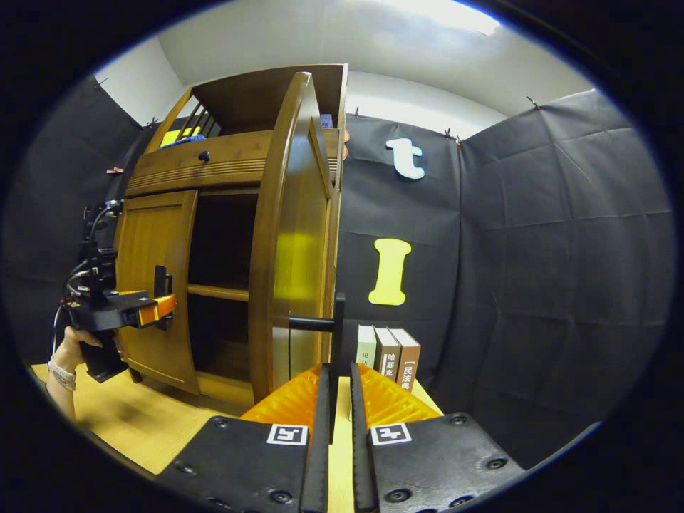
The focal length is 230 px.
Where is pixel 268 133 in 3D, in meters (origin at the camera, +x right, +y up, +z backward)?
(-0.152, 0.297, -0.401)

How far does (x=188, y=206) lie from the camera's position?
0.383 m

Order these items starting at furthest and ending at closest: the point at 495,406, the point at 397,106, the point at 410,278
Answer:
the point at 397,106 > the point at 410,278 > the point at 495,406

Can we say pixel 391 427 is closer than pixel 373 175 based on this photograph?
Yes

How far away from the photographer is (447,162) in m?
1.010

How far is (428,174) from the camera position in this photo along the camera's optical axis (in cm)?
99.1

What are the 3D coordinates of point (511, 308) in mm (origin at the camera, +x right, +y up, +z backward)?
(605, -205, -627)

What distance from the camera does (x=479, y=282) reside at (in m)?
0.815

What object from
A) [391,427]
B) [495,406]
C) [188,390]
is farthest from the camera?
[495,406]

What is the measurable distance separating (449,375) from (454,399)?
136mm

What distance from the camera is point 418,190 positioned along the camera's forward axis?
98.0 cm

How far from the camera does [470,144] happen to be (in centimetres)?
91.2

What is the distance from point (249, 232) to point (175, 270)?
356mm

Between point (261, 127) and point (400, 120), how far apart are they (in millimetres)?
791

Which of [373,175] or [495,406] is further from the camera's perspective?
[373,175]

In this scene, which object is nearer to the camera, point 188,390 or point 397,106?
point 188,390

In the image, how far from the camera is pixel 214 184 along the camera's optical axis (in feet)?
1.265

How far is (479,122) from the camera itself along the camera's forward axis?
1.276 meters

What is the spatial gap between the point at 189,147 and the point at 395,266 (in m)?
0.882

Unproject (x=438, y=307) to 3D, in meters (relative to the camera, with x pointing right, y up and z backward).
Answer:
(0.435, -0.257, -0.940)

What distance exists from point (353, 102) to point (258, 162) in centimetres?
120.9

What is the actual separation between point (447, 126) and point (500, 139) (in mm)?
536

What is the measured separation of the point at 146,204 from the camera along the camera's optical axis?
0.379 meters
